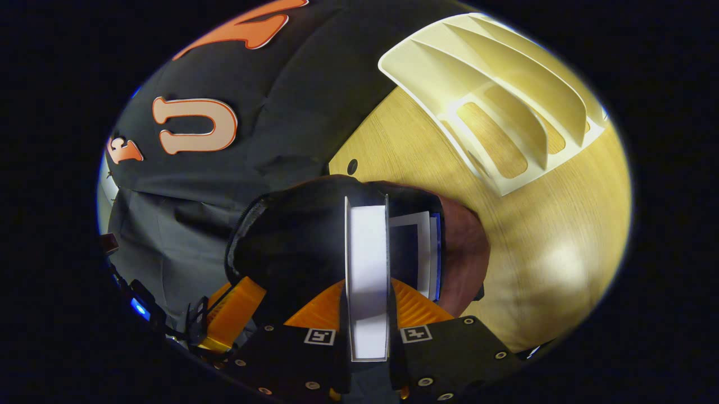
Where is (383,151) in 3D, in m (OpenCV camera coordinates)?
(0.064, -0.172, 0.469)

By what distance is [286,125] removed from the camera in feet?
1.485

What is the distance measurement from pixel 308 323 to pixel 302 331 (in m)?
0.016

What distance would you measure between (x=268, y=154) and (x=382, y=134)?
0.405 m

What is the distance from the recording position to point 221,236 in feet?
1.747

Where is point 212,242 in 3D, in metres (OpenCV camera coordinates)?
(-0.571, 0.157, 0.497)

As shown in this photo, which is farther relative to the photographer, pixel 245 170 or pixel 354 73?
pixel 245 170

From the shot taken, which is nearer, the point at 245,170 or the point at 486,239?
the point at 486,239

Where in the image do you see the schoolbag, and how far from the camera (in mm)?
(466, 252), 214 mm

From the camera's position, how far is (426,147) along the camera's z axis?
0.355 meters

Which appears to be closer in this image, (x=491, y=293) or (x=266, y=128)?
(x=491, y=293)

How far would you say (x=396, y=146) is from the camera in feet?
1.412

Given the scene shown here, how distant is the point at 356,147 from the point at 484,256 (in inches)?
21.06

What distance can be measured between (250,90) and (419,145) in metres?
0.455

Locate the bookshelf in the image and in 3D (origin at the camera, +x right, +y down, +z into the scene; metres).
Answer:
[494, 106], at (0.237, -0.201, 0.201)

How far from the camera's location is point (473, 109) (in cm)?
23.8

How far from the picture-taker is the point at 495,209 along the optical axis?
222 mm

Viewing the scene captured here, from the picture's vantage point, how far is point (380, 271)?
0.125 metres

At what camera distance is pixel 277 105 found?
37.0 cm
